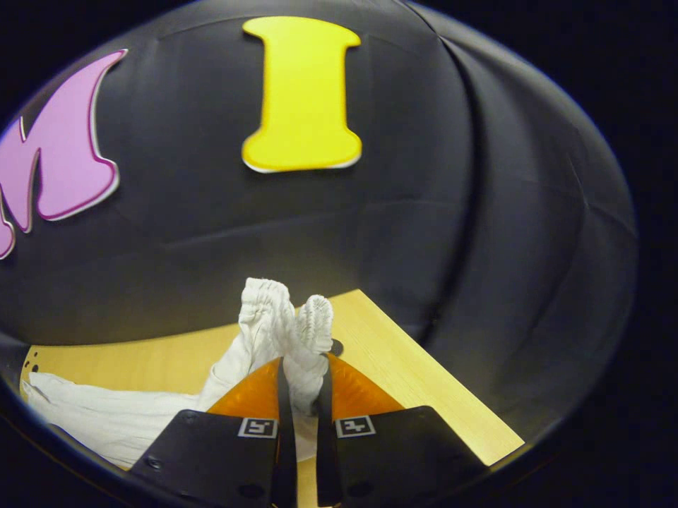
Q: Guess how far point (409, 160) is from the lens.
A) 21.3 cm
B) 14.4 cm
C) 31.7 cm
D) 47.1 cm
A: C)
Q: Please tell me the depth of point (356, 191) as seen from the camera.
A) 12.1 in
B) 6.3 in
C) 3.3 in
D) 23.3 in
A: A)
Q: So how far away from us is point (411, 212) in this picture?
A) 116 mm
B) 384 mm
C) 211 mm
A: B)
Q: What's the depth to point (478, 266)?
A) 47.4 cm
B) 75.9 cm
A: A)
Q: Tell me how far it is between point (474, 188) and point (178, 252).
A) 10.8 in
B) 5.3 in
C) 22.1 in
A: C)
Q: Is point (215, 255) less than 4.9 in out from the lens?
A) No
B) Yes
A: A)
